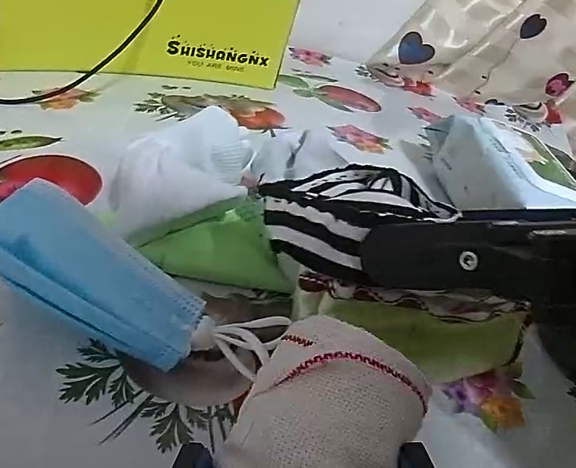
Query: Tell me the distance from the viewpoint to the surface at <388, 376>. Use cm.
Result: 11.1 cm
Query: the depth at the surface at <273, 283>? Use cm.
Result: 22.4 cm
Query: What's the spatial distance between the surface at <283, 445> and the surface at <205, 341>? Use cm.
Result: 8.3 cm
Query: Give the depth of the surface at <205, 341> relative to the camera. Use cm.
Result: 17.6 cm
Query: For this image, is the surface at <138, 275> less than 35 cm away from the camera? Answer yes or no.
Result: yes
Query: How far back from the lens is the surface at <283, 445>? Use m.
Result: 0.098 m
